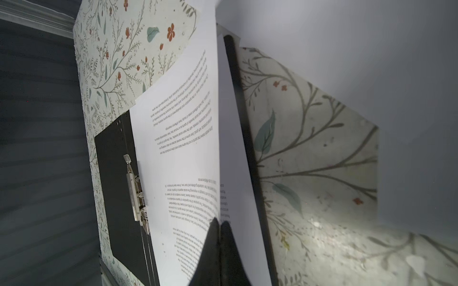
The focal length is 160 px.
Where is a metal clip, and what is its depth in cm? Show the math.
Position in the image: (139, 207)
Opposite edges: (128, 154), (142, 226)
Span in pixels = sqrt((142 - 128)^2 + (226 - 154)^2) = 73 px
Actual span: about 11.5 cm
Depth = focal length * actual span / span in pixels = 160 * 11.5 / 73 = 25.2 cm
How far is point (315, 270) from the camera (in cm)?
11.0
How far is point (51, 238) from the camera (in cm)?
48.8
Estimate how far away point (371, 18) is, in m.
0.082
